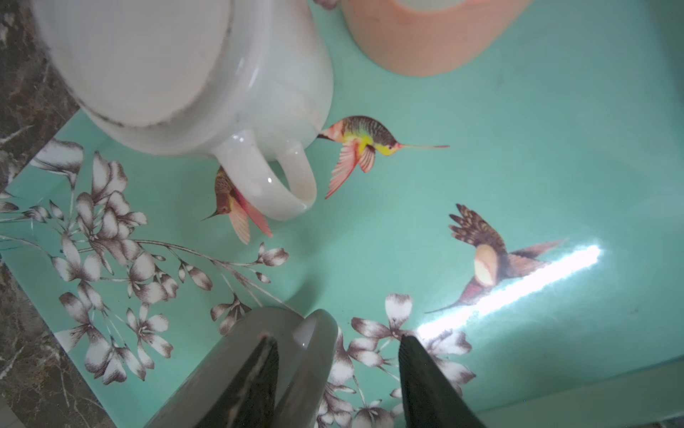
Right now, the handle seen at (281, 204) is 59 mm from the gripper tips.
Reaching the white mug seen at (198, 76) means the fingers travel 39 mm left, 90 mm up and 15 mm forward.
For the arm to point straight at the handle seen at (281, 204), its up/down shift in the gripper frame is 48 mm up.
